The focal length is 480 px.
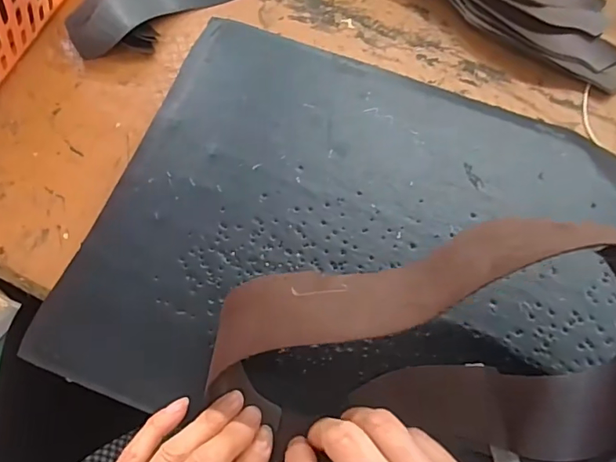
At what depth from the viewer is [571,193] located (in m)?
0.385

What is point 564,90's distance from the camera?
0.447 meters

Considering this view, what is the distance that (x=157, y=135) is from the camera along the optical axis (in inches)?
13.91

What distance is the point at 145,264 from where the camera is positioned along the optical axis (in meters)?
0.315

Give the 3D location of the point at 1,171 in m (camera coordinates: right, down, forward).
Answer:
(-0.238, -0.046, 0.341)

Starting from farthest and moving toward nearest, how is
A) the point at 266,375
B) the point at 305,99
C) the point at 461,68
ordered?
1. the point at 461,68
2. the point at 305,99
3. the point at 266,375

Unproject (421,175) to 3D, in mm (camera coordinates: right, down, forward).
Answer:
(83, -43, 372)

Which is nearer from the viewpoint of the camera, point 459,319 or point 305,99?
point 459,319

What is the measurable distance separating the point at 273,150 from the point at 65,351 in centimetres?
20.1

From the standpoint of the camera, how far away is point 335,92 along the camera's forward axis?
38.7cm

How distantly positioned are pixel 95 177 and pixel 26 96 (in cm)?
10.1

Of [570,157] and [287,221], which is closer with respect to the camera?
[287,221]

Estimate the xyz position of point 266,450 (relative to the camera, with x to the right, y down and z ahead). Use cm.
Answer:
(-2.5, 12.5, 27.6)

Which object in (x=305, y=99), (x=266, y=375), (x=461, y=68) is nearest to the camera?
(x=266, y=375)

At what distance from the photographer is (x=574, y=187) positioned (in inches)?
15.24

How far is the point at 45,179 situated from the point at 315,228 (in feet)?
0.689

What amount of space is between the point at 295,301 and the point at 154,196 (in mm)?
136

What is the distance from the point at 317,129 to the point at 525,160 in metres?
0.161

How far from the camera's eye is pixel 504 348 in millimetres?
335

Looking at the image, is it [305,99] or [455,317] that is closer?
[455,317]

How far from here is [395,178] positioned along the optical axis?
1.209ft

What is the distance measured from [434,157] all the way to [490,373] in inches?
6.19

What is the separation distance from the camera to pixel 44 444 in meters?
0.446
